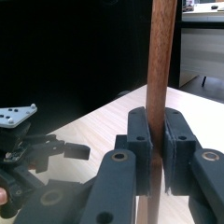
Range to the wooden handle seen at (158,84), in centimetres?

8.3

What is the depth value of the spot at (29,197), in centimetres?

23.7

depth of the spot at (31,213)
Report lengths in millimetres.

51

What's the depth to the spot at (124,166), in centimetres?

6.4

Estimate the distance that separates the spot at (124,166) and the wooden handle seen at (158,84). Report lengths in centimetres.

3.8

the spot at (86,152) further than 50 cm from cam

No

